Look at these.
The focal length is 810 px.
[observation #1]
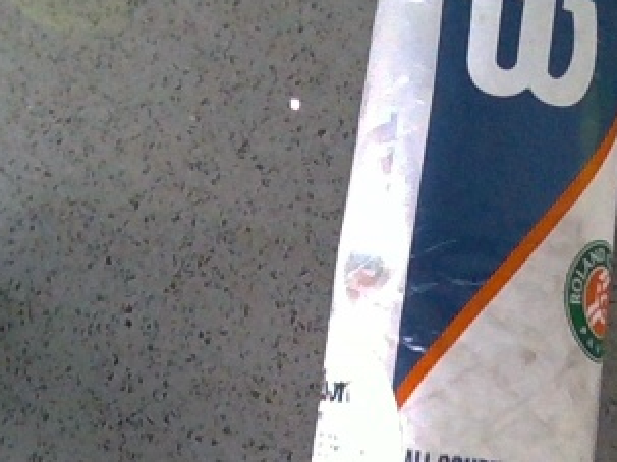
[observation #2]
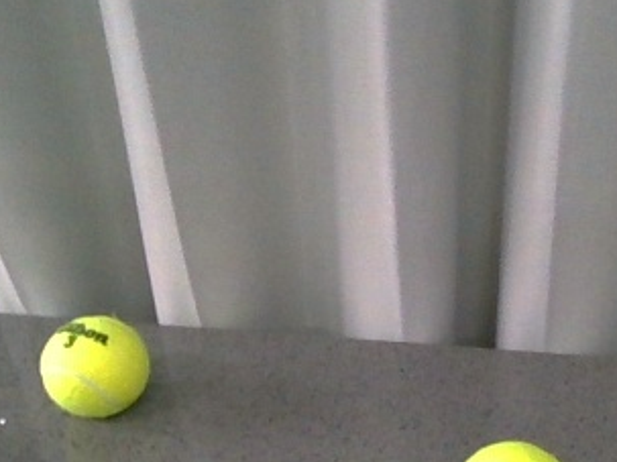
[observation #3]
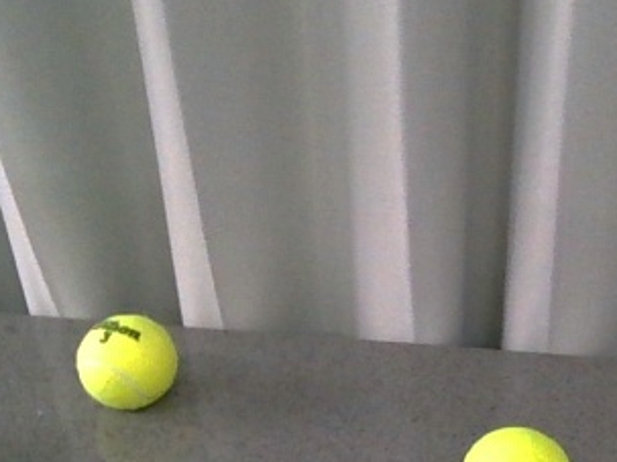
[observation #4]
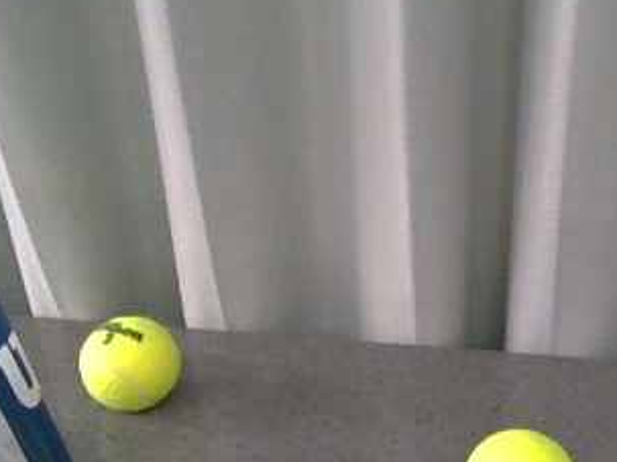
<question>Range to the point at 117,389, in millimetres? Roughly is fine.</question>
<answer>586 mm</answer>
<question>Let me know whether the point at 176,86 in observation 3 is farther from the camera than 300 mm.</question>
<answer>yes</answer>
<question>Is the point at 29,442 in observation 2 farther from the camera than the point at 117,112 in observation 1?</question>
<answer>yes</answer>
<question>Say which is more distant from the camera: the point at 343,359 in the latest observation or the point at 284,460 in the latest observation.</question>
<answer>the point at 343,359 in the latest observation</answer>
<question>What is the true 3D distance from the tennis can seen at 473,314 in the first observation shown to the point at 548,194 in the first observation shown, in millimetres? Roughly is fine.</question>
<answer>34 mm</answer>
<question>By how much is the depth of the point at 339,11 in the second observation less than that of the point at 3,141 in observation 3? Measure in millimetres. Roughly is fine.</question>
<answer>130 mm</answer>
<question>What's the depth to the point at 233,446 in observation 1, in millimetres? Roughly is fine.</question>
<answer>273 mm</answer>
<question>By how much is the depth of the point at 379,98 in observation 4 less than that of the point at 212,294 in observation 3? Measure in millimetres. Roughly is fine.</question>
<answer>105 mm</answer>
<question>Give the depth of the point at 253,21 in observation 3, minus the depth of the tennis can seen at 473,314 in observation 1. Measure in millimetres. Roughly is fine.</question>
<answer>429 mm</answer>
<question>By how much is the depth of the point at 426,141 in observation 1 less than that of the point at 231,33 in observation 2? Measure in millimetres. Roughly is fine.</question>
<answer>382 mm</answer>
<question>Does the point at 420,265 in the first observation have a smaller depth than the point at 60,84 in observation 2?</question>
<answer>yes</answer>
